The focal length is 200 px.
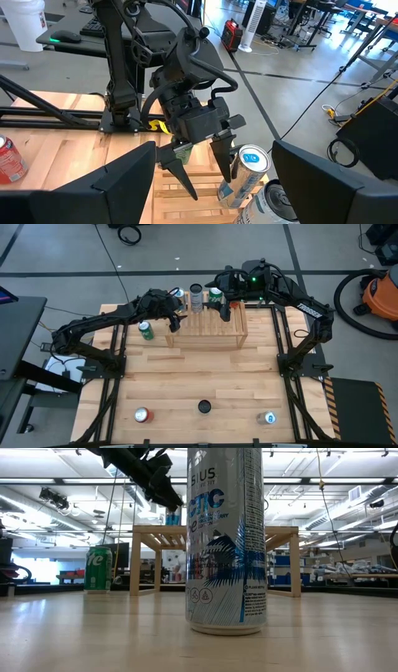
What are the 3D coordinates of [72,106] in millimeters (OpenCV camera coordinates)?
(-450, -25, 724)

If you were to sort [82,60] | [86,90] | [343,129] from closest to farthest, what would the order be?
[86,90], [343,129], [82,60]

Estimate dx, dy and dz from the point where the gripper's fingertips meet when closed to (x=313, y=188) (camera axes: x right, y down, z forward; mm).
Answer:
(33, 10, -35)

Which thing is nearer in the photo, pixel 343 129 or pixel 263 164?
pixel 263 164

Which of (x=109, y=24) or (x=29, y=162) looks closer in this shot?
(x=109, y=24)

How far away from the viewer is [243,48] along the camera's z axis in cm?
368.8

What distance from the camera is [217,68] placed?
0.264 metres

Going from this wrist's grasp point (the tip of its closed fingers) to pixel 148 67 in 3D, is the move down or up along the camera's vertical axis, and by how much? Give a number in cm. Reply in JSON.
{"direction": "up", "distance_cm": 8.8}

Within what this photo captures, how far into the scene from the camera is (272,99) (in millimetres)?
2678

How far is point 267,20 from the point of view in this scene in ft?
13.854

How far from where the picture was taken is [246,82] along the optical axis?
9.376 feet

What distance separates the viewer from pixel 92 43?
0.955 metres

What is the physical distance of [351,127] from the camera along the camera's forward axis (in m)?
2.126

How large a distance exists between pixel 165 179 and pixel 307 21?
17.920 ft

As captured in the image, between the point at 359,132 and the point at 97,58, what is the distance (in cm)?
307.5

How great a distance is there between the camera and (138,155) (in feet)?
0.278

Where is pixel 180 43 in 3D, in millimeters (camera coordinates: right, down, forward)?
(-21, -87, 251)

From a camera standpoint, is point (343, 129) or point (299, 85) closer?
point (343, 129)

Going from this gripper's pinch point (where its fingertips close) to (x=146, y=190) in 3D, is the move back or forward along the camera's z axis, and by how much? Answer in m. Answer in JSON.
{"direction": "back", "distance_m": 0.018}

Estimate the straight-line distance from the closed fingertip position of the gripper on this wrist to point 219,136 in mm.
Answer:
221

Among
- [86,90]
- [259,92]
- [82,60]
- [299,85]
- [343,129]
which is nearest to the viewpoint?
[86,90]

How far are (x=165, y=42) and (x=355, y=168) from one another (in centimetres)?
247.8

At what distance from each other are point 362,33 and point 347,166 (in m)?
4.700

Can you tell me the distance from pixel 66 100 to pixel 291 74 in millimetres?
3409

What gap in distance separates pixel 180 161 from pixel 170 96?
3.86 inches

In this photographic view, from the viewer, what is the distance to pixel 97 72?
228.0cm

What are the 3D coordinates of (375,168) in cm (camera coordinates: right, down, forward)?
(179.8, 55.6, 200.4)
